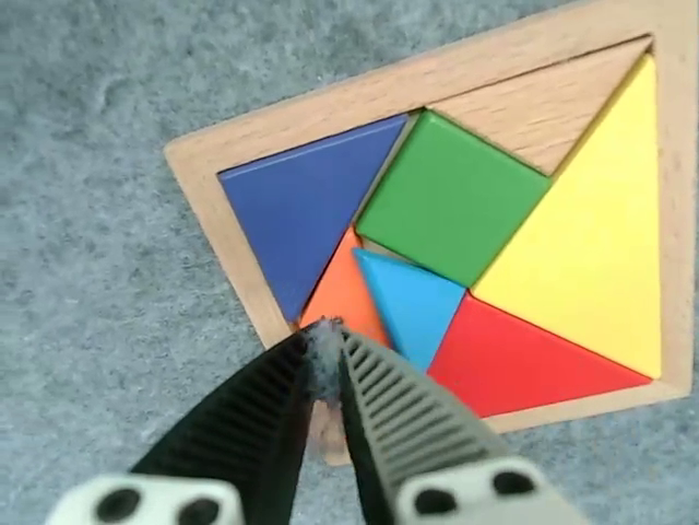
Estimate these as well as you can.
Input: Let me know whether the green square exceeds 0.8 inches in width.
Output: Yes.
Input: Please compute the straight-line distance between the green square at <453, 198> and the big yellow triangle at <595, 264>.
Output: 1.7 inches
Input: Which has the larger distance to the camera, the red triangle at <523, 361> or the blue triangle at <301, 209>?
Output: The farther one is the red triangle.
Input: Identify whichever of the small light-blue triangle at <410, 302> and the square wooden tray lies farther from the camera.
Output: The small light-blue triangle sits farther back.
